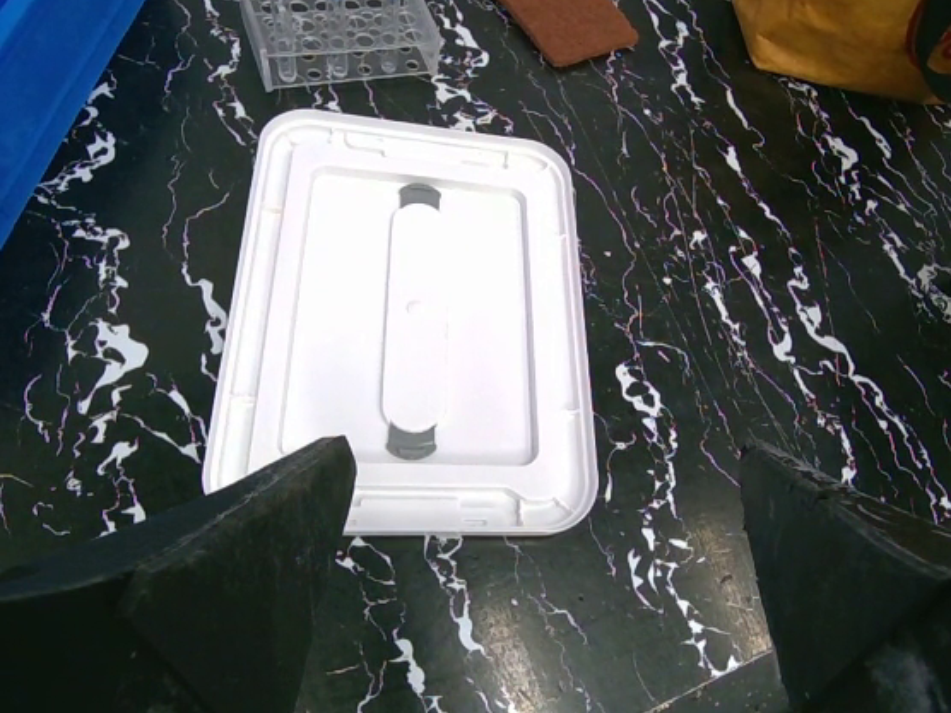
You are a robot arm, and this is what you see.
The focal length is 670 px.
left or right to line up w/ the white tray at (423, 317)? Left.
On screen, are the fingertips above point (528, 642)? Yes.
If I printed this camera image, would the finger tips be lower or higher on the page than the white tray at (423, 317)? Lower.
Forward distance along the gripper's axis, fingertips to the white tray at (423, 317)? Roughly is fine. 22 cm.
